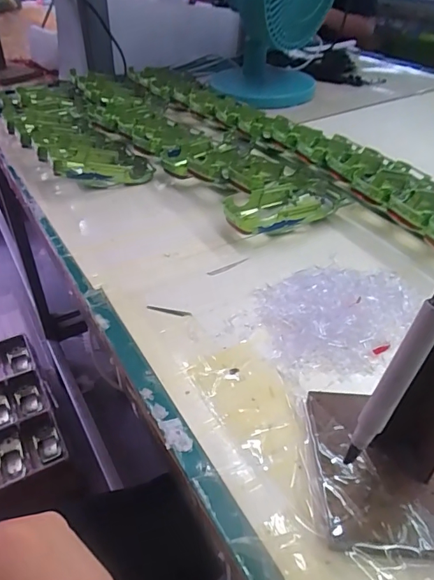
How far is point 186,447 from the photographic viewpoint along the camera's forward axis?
29.8 cm

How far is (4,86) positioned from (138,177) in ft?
1.831

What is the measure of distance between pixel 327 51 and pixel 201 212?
2.231 ft

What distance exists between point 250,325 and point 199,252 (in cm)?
11.5

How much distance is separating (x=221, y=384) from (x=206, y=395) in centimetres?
1.6

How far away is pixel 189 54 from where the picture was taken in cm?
112.8

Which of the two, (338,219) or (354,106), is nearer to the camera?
(338,219)

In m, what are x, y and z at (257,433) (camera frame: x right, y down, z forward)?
(0.026, 0.096, 0.306)

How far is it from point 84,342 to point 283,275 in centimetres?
112.5

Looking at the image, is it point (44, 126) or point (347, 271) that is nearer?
point (347, 271)

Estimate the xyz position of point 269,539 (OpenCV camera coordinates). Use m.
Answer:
(0.028, 0.138, 0.253)

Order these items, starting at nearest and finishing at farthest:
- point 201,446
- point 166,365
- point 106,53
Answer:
point 201,446 < point 166,365 < point 106,53

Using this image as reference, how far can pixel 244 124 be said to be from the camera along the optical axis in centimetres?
63.6

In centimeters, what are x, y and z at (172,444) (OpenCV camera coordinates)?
(-3.0, 10.2, 29.9)

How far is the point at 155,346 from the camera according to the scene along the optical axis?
366 millimetres

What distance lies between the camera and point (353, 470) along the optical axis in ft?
0.900

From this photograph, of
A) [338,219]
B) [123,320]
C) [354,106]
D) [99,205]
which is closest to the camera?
[123,320]

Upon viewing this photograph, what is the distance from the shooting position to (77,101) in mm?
748

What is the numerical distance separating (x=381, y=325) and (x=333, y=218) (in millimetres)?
162

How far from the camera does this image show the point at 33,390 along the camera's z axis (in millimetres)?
1152

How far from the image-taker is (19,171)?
0.635 m

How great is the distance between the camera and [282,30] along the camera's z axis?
31.70 inches
